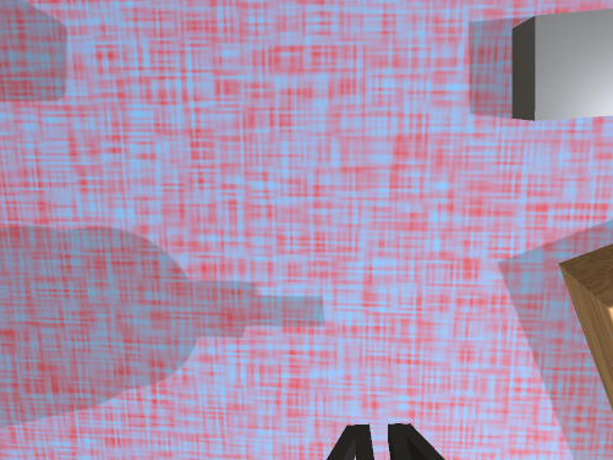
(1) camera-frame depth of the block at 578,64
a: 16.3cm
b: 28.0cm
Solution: a
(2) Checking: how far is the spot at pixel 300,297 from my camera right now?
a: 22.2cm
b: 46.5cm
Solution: a
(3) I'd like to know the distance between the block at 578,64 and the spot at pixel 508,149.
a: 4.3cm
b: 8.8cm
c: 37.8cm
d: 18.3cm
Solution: a
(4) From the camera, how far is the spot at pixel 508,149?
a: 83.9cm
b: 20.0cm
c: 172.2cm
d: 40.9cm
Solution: b
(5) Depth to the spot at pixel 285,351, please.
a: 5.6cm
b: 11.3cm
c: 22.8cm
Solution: c
